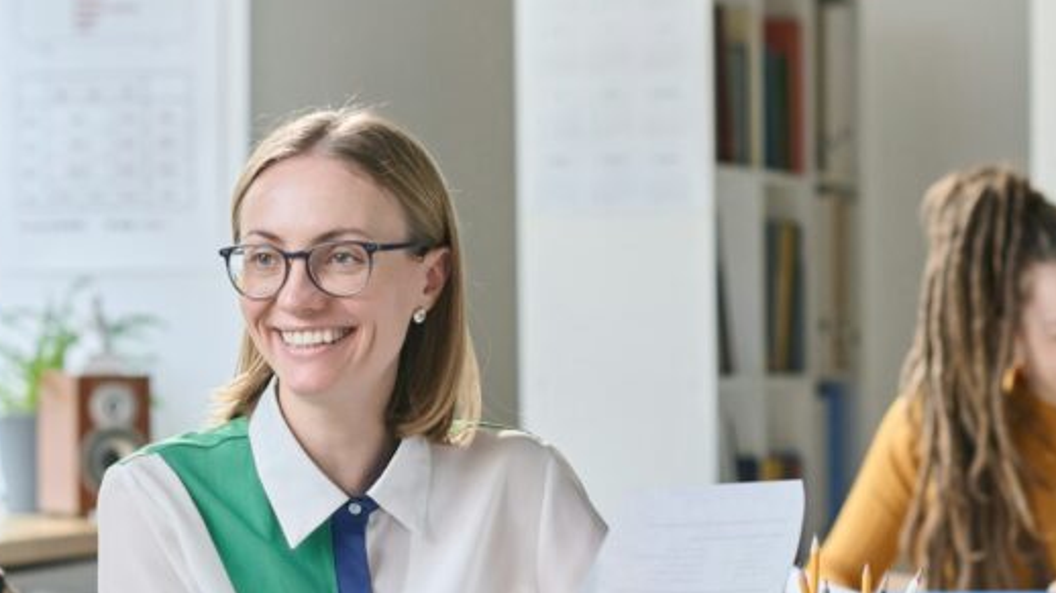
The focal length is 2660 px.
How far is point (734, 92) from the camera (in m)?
5.395
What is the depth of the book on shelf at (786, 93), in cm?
565.6
